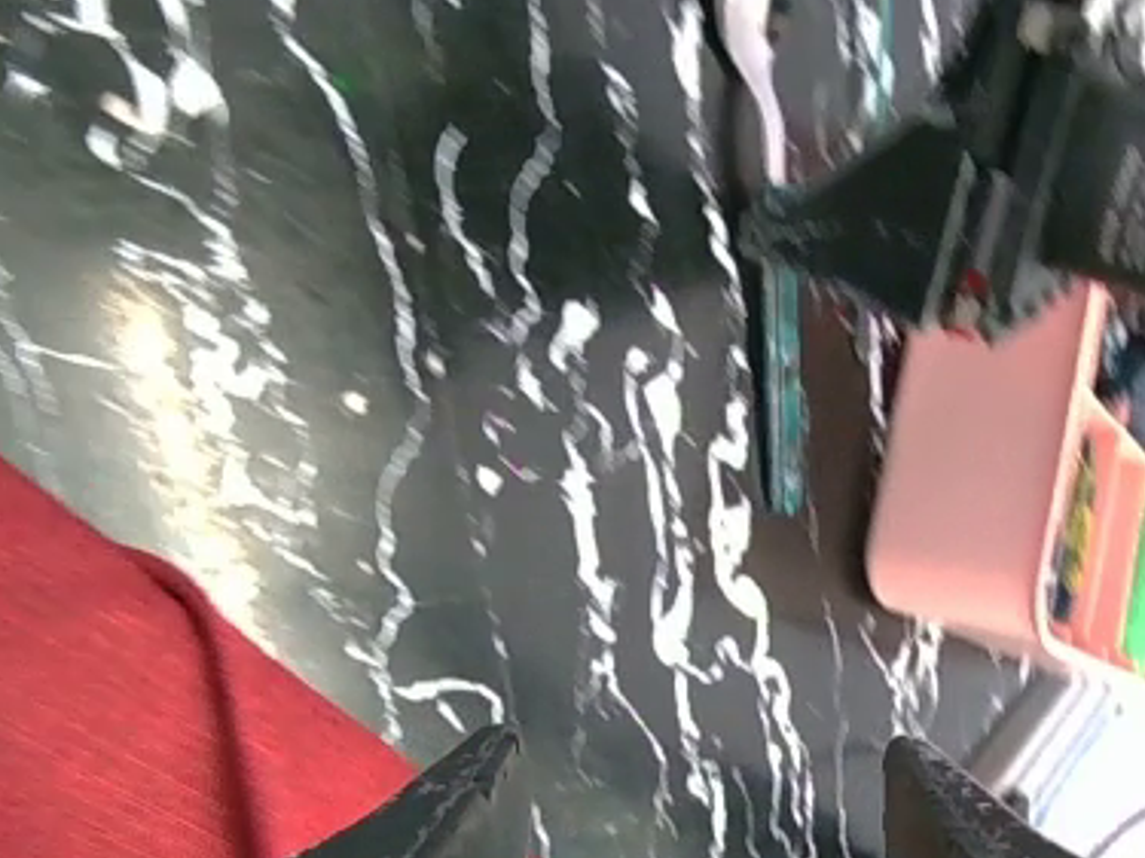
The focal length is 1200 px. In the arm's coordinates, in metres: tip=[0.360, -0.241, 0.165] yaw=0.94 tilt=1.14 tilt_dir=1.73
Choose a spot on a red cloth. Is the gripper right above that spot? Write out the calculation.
Red cloth: at (22, 752)
Spot straight below the gripper: (130, 631)
Gap right in the picture: about -0.019 m
Gap up in the picture: about -0.020 m
Picture right, in the arm's axes = (cos(yaw), sin(yaw)) = (cos(0.94), sin(0.94)) = (0.590, 0.808)
Picture up, in the arm's axes = (-sin(yaw), cos(yaw)) = (-0.808, 0.590)
Move = gap right * picture right + gap up * picture up = -0.019 * (0.590, 0.808) + (-0.020) * (-0.808, 0.590) = (0.005, -0.027) m
Goal = tip + move = (0.360, -0.241) + (0.005, -0.027) = (0.365, -0.268) m
Distance to move = sqrt(0.005^2 + (-0.027)^2) = 0.027 m
Lined up (within 0.02 m)? 0.027 >= 0.02, so no
